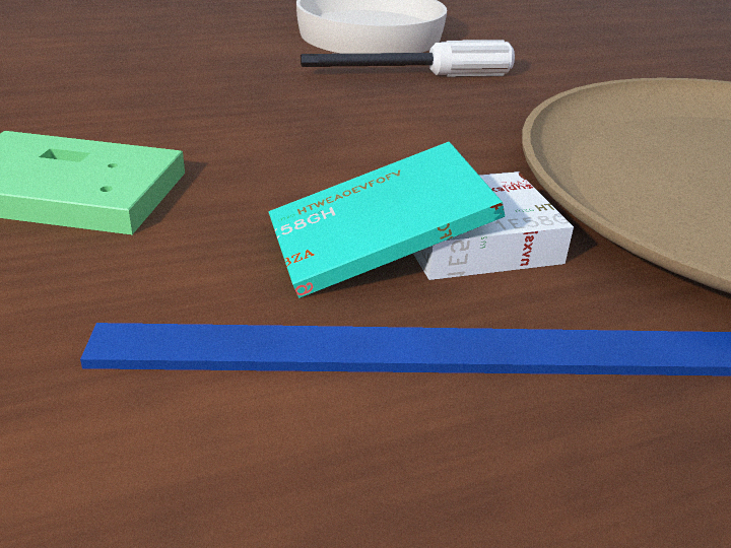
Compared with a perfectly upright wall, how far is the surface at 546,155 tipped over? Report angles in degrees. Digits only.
66
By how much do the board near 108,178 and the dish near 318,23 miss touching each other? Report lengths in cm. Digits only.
19.6
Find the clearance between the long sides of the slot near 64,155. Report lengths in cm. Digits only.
0.9
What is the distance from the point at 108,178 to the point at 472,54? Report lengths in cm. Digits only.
24.6
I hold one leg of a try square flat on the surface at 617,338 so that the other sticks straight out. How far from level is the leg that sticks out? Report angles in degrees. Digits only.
90
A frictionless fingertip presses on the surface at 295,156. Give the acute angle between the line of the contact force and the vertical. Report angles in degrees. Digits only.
0
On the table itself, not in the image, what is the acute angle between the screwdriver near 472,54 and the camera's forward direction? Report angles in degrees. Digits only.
78
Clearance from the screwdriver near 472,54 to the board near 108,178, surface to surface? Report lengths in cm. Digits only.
13.9
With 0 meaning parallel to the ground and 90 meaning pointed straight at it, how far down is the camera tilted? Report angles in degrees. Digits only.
34
